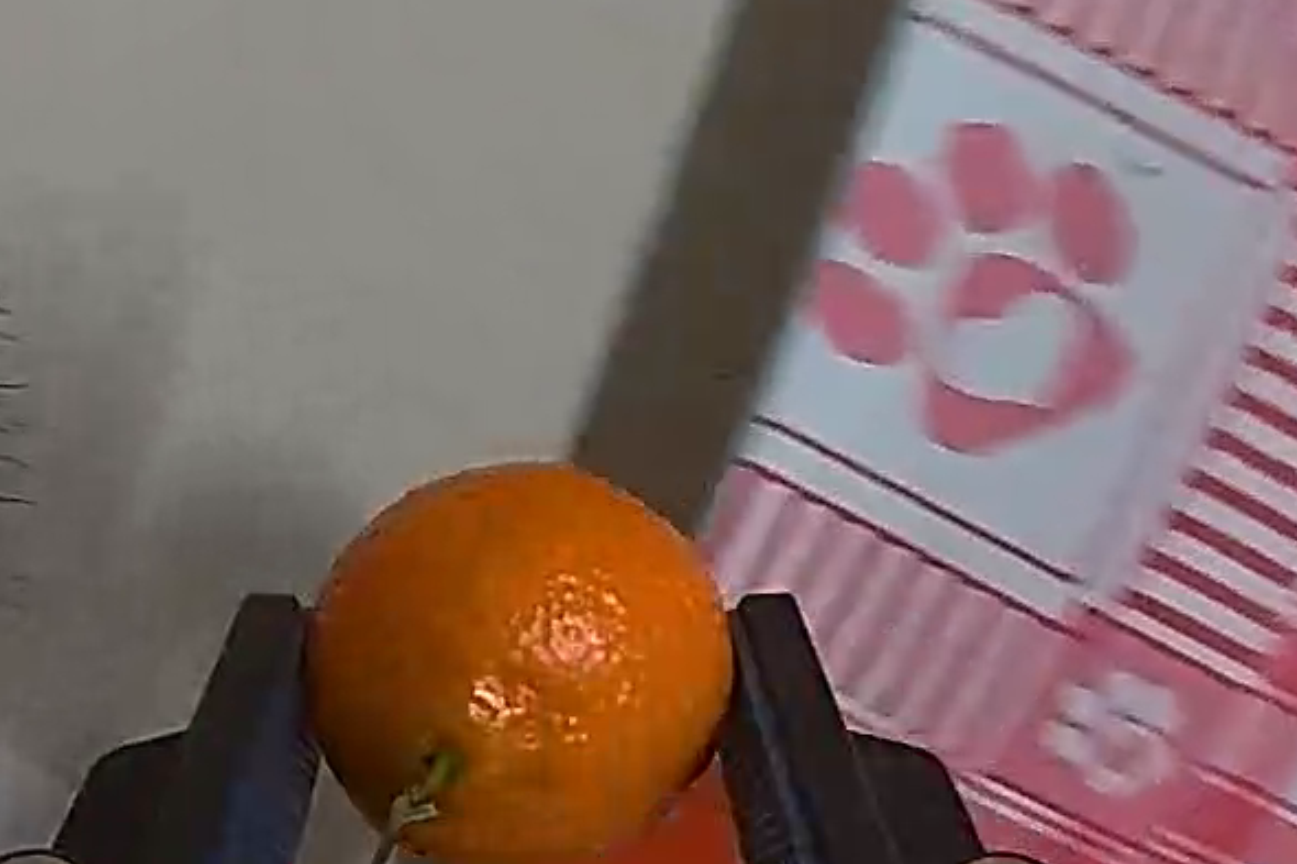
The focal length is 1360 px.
| object width the tangerine at (522, 662) (mm) | 33 |
| the tangerine at (522, 662) depth estimate (mm) | 99 |
